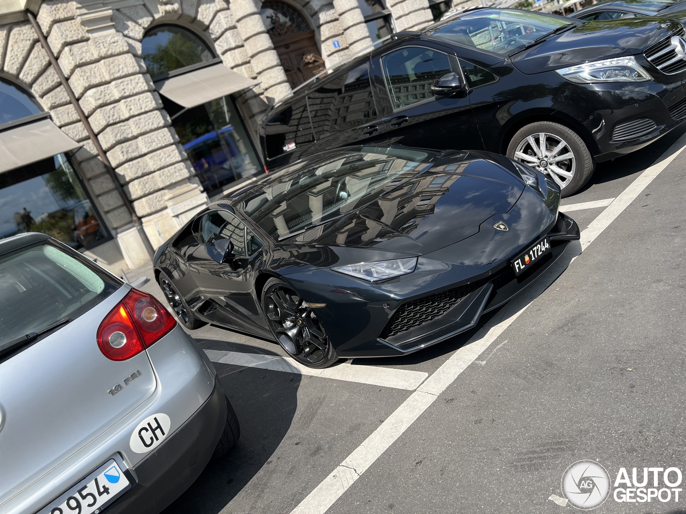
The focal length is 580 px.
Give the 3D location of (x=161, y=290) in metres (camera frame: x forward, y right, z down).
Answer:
(7.54, -2.36, 0.44)

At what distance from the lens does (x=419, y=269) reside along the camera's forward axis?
322cm

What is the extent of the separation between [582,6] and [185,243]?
52.0 ft

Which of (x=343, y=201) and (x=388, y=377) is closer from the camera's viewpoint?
(x=388, y=377)

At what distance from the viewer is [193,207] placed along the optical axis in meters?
12.2

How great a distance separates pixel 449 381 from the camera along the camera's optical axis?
3182mm

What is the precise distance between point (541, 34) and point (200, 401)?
16.3ft

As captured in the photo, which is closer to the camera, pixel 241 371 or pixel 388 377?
pixel 388 377

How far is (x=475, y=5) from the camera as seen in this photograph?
1859cm

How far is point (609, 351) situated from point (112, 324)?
239 cm

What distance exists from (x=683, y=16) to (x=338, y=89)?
410 cm

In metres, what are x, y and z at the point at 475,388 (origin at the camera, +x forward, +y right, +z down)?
(3.03, 0.69, 0.69)

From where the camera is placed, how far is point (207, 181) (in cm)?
1405

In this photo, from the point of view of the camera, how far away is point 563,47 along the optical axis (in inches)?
204

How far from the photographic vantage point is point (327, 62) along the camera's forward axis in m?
16.3

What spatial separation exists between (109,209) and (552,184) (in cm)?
1044

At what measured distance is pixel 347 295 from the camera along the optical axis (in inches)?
129

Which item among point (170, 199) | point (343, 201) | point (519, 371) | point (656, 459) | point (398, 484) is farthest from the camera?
point (170, 199)

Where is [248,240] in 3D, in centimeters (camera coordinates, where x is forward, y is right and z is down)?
(413, -67, -12)

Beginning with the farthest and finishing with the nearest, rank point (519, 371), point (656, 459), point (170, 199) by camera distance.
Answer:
point (170, 199)
point (519, 371)
point (656, 459)

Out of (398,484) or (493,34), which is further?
(493,34)

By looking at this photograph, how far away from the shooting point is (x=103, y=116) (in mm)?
11680

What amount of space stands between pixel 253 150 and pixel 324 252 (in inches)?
478
